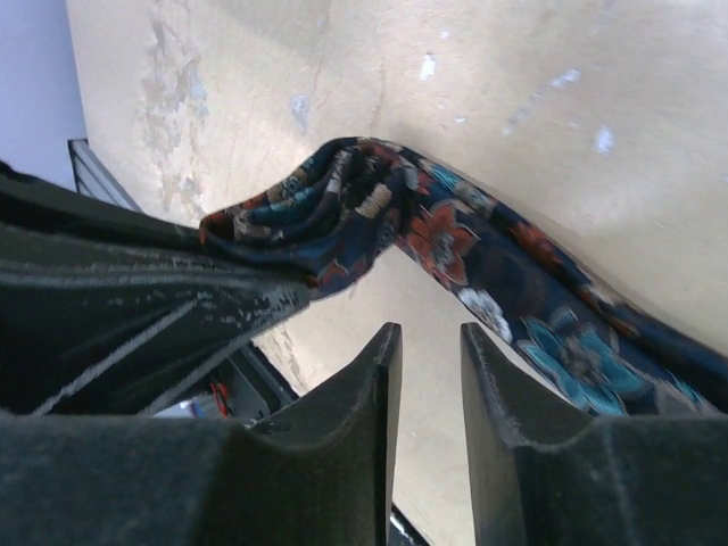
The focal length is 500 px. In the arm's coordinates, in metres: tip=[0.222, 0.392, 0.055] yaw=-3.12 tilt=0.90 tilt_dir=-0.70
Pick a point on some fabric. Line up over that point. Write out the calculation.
Fabric: pixel (367, 198)
Going straight down, the gripper lands at: (482, 307)
Error right in the picture ≈ -0.037 m
Error up in the picture ≈ 0.035 m
Picture right, in the arm's axes = (cos(yaw), sin(yaw)) = (cos(-3.12), sin(-3.12)) = (-1.000, -0.022)
Picture up, in the arm's axes = (-sin(yaw), cos(yaw)) = (0.022, -1.000)
Move = error right * picture right + error up * picture up = -0.037 * (-1.000, -0.022) + 0.035 * (0.022, -1.000) = (0.038, -0.034) m
New position = tip + move = (0.222, 0.392) + (0.038, -0.034) = (0.260, 0.358) m
Length of the move = sqrt(0.038^2 + (-0.034)^2) = 0.051 m
Lined up before the move (within 0.02 m)? 0.051 >= 0.02, so no
